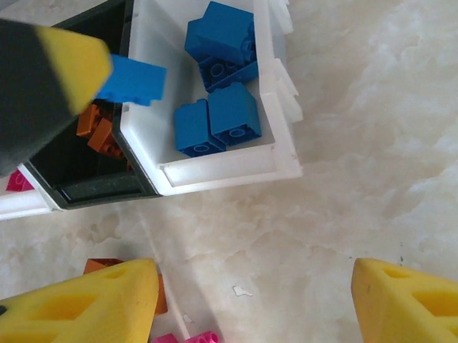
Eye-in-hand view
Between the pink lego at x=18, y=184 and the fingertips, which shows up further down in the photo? The fingertips.
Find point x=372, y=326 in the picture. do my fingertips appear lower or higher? Higher.
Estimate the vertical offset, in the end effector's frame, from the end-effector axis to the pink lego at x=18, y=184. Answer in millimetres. 110 millimeters down.
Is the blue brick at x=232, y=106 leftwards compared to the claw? Yes.
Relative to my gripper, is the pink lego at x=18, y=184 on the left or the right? Left.
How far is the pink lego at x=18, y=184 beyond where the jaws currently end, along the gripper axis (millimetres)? 236 millimeters.
